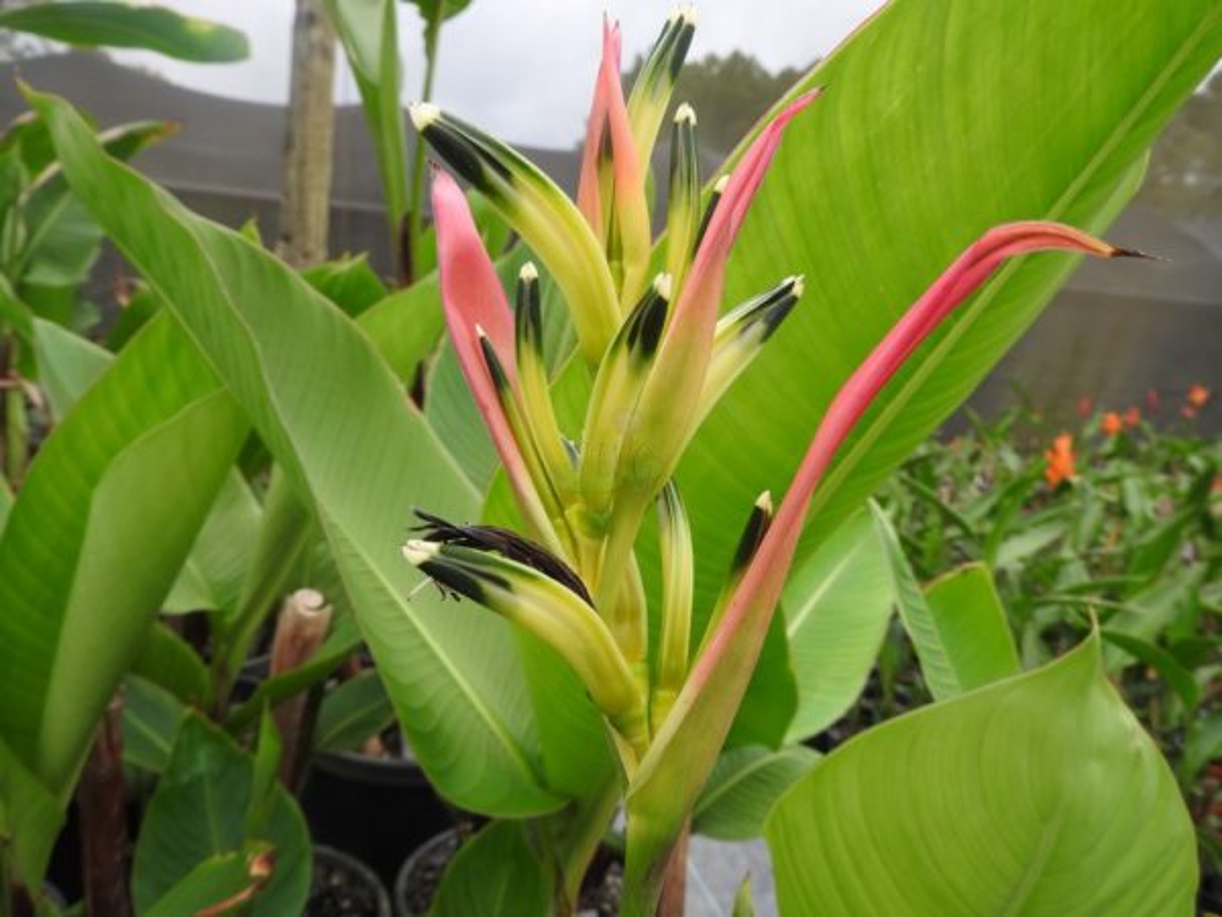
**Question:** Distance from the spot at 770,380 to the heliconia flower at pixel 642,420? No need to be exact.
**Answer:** 10 cm

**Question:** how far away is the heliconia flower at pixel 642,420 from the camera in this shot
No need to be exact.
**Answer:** 26 cm

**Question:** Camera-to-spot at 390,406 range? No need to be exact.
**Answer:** 41 cm

